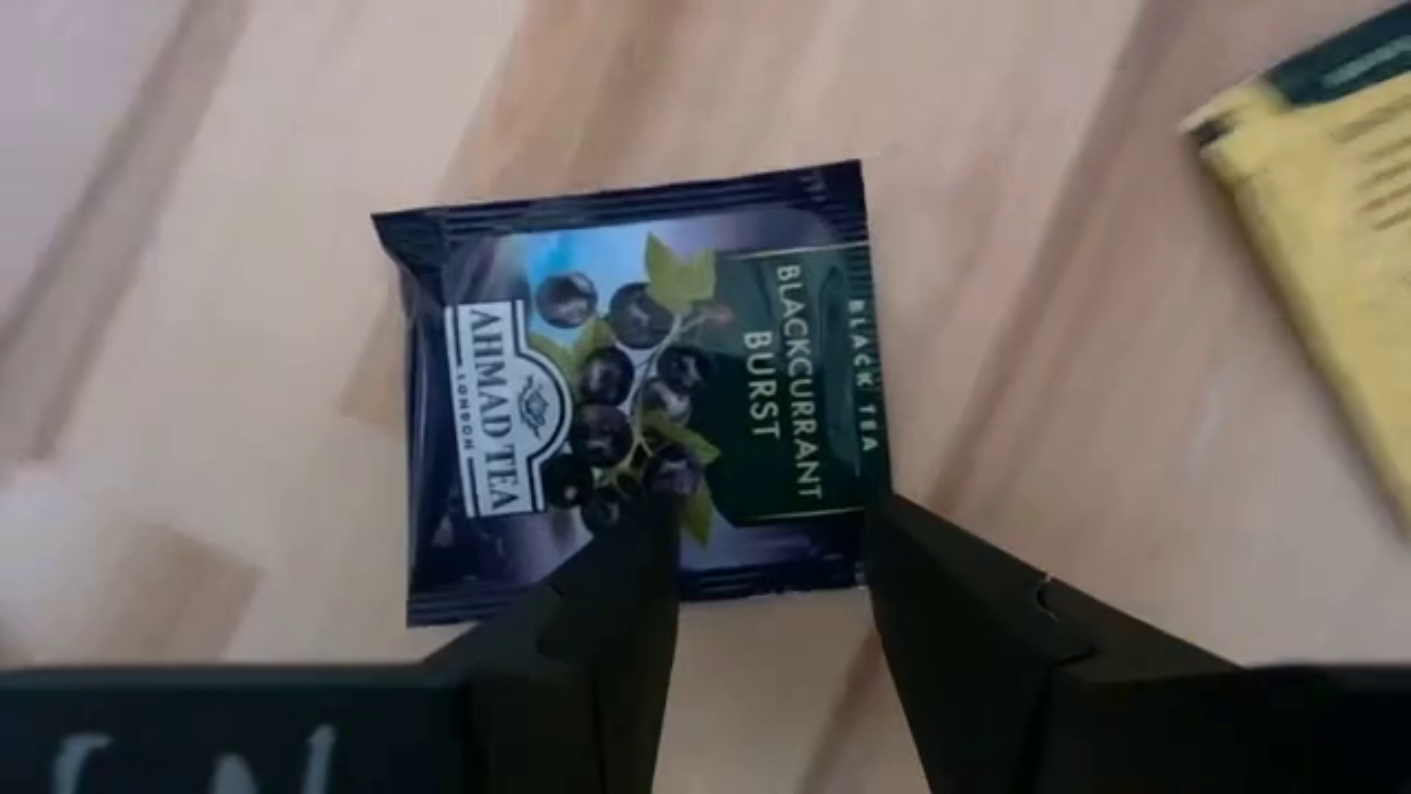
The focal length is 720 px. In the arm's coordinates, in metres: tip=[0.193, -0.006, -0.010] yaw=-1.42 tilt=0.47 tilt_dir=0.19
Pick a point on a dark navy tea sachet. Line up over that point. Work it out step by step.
Dark navy tea sachet: pixel (640, 420)
Where the gripper would land: (777, 527)
Offset right in the picture ≈ -0.021 m
Offset up in the picture ≈ 0.016 m
Picture right, in the arm's axes = (cos(yaw), sin(yaw)) = (cos(-1.42), sin(-1.42)) = (0.150, -0.989)
Picture up, in the arm's axes = (-sin(yaw), cos(yaw)) = (0.989, 0.150)
Move = offset right * picture right + offset up * picture up = -0.021 * (0.150, -0.989) + 0.016 * (0.989, 0.150) = (0.013, 0.023) m
Target = tip + move = (0.193, -0.006) + (0.013, 0.023) = (0.206, 0.017) m
Length of the move = sqrt(0.013^2 + 0.023^2) = 0.026 m
Lined up to begin with (within 0.02 m)? 0.026 >= 0.02, so no
